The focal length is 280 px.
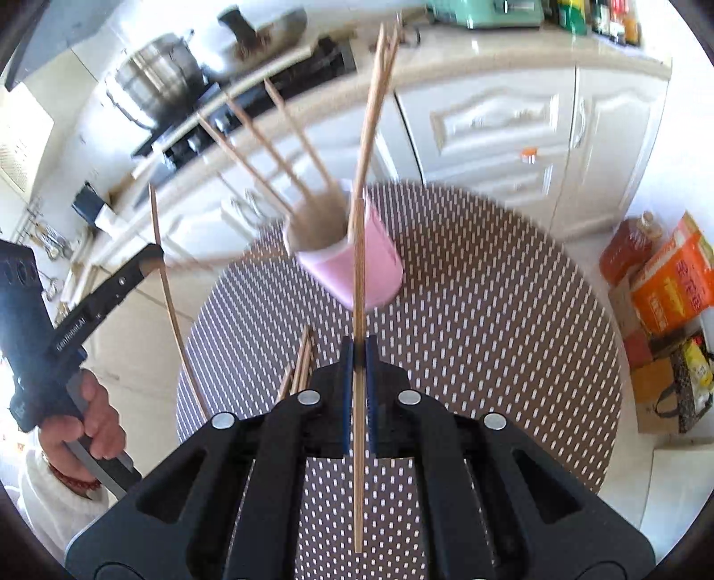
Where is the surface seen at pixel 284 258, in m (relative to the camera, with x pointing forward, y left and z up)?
(0.354, 0.099, 0.022)

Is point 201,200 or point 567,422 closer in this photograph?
point 567,422

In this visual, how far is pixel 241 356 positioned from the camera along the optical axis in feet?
0.995

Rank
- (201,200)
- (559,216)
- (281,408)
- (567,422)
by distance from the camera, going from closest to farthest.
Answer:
(281,408) < (567,422) < (201,200) < (559,216)

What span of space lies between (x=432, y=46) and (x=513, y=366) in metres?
0.539

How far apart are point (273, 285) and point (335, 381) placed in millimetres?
269

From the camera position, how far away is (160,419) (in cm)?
87.2

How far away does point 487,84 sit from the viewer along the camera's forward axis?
0.359 m

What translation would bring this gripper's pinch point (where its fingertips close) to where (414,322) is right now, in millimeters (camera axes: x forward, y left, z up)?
(118, -50, -7)

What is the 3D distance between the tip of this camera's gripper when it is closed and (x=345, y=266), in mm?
74

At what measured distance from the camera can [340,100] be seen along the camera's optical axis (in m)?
0.392

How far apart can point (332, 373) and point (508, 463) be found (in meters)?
0.066

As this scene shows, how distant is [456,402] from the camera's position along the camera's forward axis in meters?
0.199

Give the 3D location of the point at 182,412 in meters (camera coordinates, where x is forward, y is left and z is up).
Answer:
(0.293, 0.248, -0.193)

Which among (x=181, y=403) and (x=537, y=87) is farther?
(x=537, y=87)

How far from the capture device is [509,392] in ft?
0.607

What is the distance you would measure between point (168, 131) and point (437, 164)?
693 mm

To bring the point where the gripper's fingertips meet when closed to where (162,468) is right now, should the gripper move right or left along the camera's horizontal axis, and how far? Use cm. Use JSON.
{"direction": "left", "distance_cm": 5.0}

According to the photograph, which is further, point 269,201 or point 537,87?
point 269,201

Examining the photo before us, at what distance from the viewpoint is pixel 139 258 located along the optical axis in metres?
0.128

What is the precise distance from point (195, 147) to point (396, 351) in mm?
642

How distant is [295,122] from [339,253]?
1.182 feet

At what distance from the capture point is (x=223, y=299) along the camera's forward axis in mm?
364

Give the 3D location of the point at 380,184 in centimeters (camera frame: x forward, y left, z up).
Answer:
(35.5, -2.9, 12.2)

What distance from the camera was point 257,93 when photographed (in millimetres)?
539

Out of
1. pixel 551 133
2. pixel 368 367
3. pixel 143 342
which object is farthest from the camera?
pixel 143 342

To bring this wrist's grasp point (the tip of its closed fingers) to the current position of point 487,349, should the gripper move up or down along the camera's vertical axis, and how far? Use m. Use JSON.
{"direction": "down", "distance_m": 0.026}
